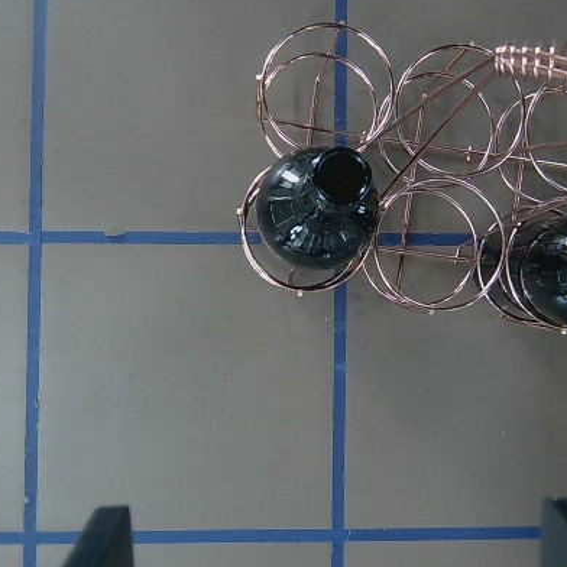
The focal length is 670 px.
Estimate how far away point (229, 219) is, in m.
0.538
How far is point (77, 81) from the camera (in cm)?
53.4
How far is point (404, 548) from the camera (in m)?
0.538
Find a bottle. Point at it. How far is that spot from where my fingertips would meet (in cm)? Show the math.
Where the fingertips would meet: at (332, 516), depth ≈ 16.0 cm
Bottle: at (318, 197), depth ≈ 28.9 cm
Forward = object depth − fingertip depth = 28.9 − 16.0 = 12.9 cm
Right of the fingertips ≈ 0.3 cm
Down from the fingertips ≈ -8.9 cm
Total distance = √(forward² + right² + down²) = √(12.9² + 0.3² + (-8.9)²) = 15.7 cm
